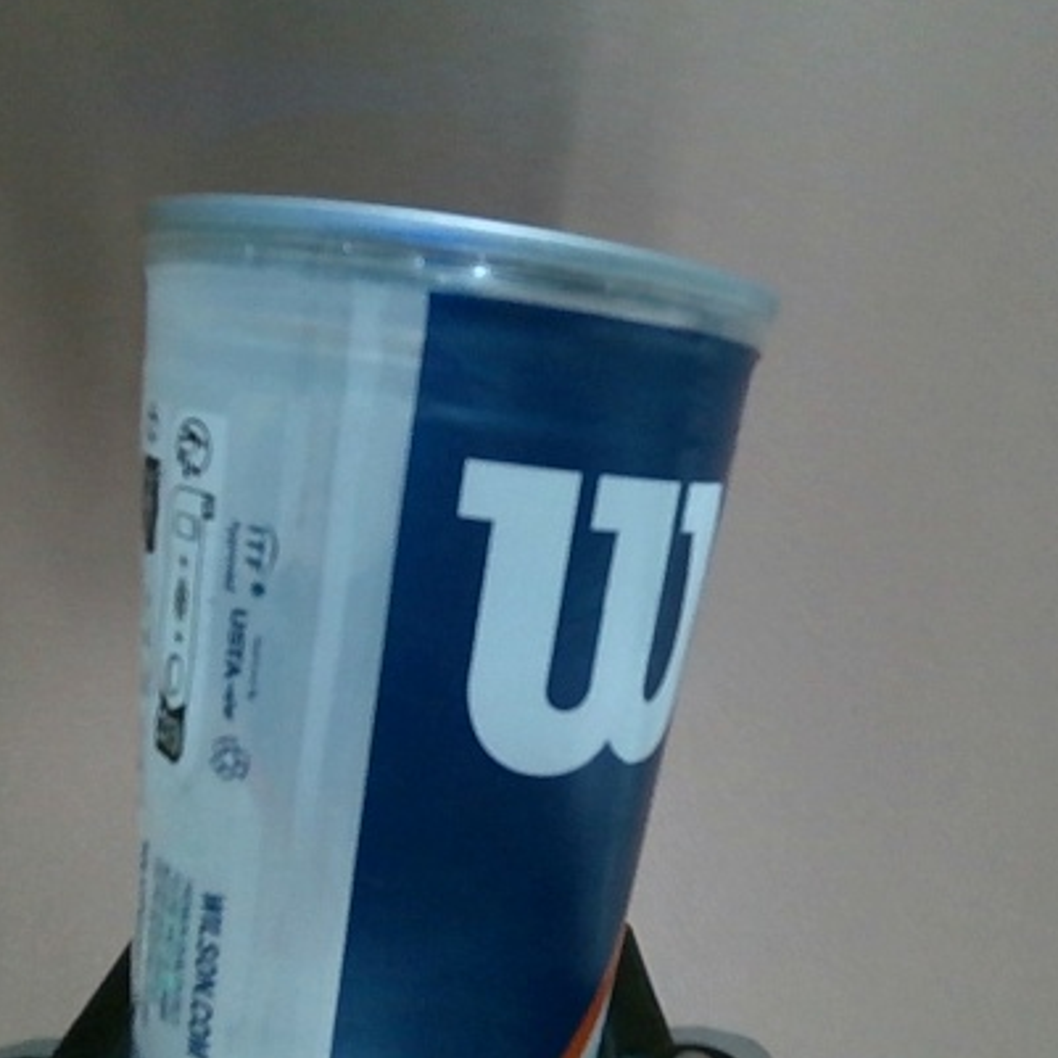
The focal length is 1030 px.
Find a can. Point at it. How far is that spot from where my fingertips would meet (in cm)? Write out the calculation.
Where the fingertips would meet: at (382, 972), depth ~ 16.4 cm
Can: at (439, 436), depth ~ 9.6 cm
Ahead = object depth - fingertip depth = 9.6 - 16.4 = -6.8 cm
Right of the fingertips ~ 1.0 cm
Down from the fingertips ~ -7.5 cm
Total distance = sqrt(ahead**2 + right**2 + down**2) = sqrt((-6.8)**2 + 1.0**2 + (-7.5)**2) = 10.2 cm
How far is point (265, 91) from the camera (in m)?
0.217
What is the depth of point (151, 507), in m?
0.113
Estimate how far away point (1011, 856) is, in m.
0.249
